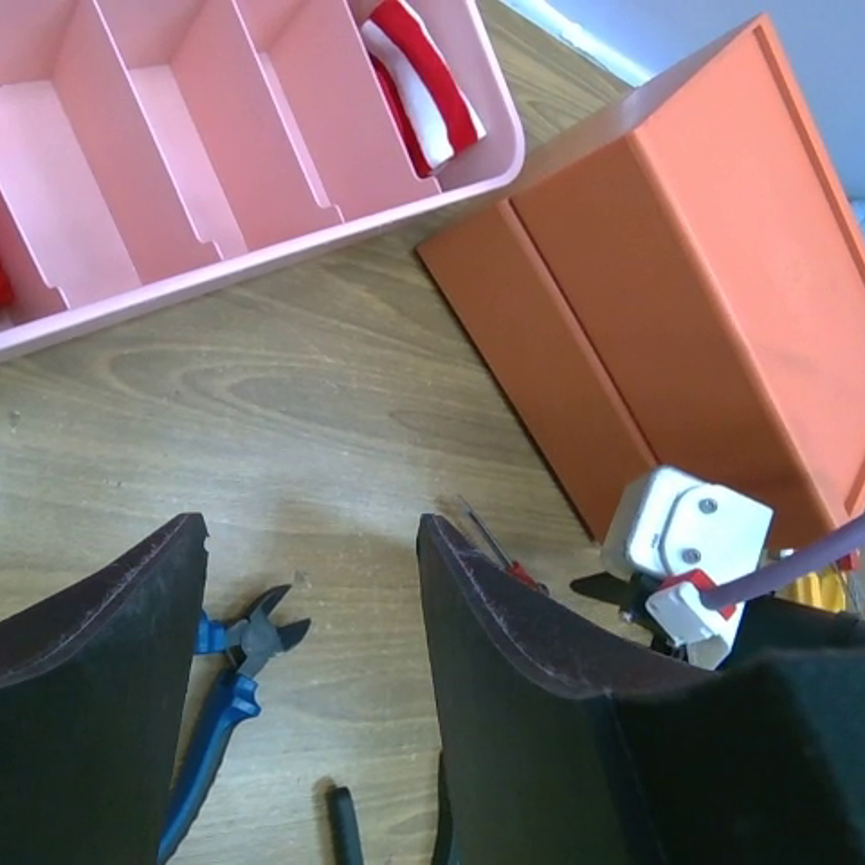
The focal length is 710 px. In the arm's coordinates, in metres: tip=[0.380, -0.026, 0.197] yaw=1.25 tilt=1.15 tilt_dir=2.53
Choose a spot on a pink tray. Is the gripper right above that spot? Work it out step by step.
Pink tray: at (155, 152)
Spot straight below the gripper: (95, 553)
Error right in the picture ≈ -0.004 m
Error up in the picture ≈ 0.146 m
Picture right, in the arm's axes = (cos(yaw), sin(yaw)) = (cos(1.25), sin(1.25)) = (0.315, 0.949)
Picture up, in the arm's axes = (-sin(yaw), cos(yaw)) = (-0.949, 0.315)
Move = error right * picture right + error up * picture up = -0.004 * (0.315, 0.949) + 0.146 * (-0.949, 0.315) = (-0.140, 0.042) m
New position = tip + move = (0.380, -0.026) + (-0.140, 0.042) = (0.240, 0.016) m
Distance to move = sqrt((-0.140)^2 + 0.042^2) = 0.146 m
Lined up (within 0.02 m)? 0.146 >= 0.02, so no
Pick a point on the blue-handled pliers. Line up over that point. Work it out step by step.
Blue-handled pliers: at (251, 640)
Spot straight below the gripper: (95, 553)
Error right in the picture ≈ 0.066 m
Error up in the picture ≈ -0.037 m
Picture right, in the arm's axes = (cos(yaw), sin(yaw)) = (cos(1.25), sin(1.25)) = (0.315, 0.949)
Picture up, in the arm's axes = (-sin(yaw), cos(yaw)) = (-0.949, 0.315)
Move = error right * picture right + error up * picture up = 0.066 * (0.315, 0.949) + (-0.037) * (-0.949, 0.315) = (0.056, 0.051) m
New position = tip + move = (0.380, -0.026) + (0.056, 0.051) = (0.436, 0.025) m
Distance to move = sqrt(0.056^2 + 0.051^2) = 0.076 m
Lined up to begin with (within 0.02 m)? 0.076 >= 0.02, so no
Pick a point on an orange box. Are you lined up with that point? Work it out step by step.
Orange box: at (671, 296)
Spot straight below the gripper: (95, 553)
Error right in the picture ≈ 0.216 m
Error up in the picture ≈ 0.115 m
Picture right, in the arm's axes = (cos(yaw), sin(yaw)) = (cos(1.25), sin(1.25)) = (0.315, 0.949)
Picture up, in the arm's axes = (-sin(yaw), cos(yaw)) = (-0.949, 0.315)
Move = error right * picture right + error up * picture up = 0.216 * (0.315, 0.949) + 0.115 * (-0.949, 0.315) = (-0.041, 0.241) m
New position = tip + move = (0.380, -0.026) + (-0.041, 0.241) = (0.339, 0.215) m
Distance to move = sqrt((-0.041)^2 + 0.241^2) = 0.244 m
Lined up (within 0.02 m)? 0.244 >= 0.02, so no
